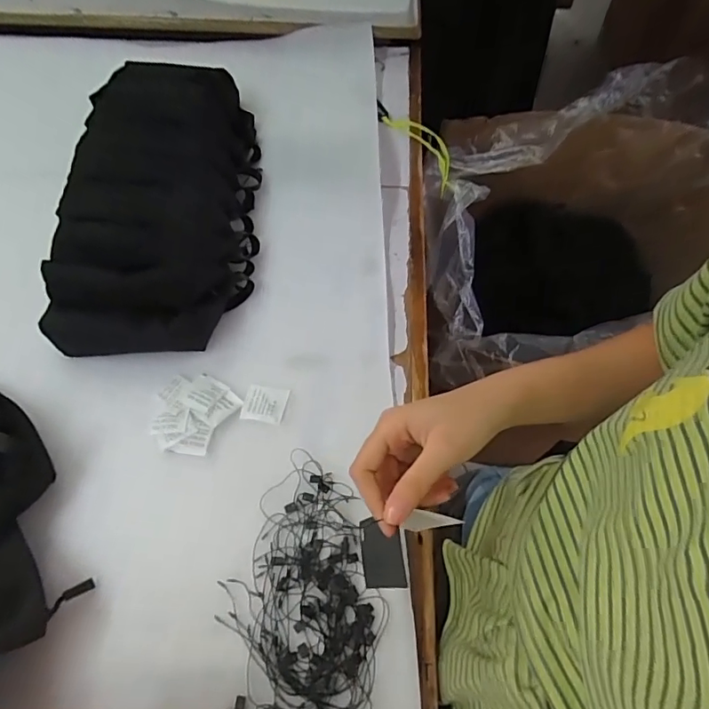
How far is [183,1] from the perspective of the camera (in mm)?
781

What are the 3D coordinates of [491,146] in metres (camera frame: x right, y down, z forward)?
(0.277, -0.421, 1.002)

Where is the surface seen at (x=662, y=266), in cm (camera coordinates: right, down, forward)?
(69.3, -19.7, 111.6)

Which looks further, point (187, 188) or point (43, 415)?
point (187, 188)

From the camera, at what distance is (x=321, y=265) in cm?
61.4

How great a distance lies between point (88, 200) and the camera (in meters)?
0.55

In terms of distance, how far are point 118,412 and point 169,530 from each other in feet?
0.45

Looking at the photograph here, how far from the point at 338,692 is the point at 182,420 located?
0.28m

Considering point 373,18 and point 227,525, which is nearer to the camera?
point 227,525

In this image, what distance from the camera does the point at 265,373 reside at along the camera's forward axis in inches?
21.09

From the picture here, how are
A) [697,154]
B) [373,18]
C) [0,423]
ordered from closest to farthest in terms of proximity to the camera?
[0,423]
[373,18]
[697,154]

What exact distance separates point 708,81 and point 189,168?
1.07m

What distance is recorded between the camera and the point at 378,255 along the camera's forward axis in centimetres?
62.3

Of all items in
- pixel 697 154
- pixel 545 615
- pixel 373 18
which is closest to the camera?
pixel 545 615

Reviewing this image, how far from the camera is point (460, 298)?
2.567ft

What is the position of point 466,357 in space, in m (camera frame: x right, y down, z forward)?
(0.167, 0.004, 0.742)

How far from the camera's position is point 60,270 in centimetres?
52.8

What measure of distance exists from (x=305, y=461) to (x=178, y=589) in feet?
0.50

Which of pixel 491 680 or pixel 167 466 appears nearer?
pixel 491 680

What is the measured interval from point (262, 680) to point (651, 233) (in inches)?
45.73

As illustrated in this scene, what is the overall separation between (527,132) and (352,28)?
420mm

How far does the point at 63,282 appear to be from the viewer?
52.5cm

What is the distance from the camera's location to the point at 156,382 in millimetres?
529
